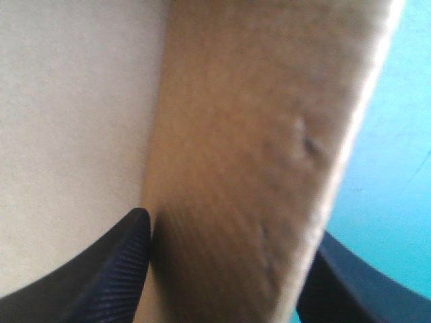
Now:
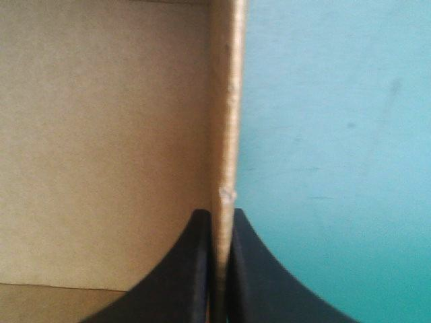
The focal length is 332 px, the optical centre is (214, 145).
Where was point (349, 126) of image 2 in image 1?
out of view
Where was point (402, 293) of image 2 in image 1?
out of view
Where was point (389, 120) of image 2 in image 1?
out of view
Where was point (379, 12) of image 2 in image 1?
out of view
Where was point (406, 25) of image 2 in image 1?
out of view
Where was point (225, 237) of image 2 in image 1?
moved
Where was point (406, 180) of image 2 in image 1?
out of view
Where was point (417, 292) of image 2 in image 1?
out of view
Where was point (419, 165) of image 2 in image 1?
out of view
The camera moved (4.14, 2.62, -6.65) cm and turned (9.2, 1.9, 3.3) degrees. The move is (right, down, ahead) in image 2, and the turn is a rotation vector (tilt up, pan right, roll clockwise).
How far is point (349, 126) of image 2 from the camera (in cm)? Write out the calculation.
In image 1: out of view, so can't triangulate
Depth ≈ 23.1 cm
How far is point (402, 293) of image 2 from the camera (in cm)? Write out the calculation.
In image 1: out of view, so can't triangulate
Depth ≈ 25.2 cm
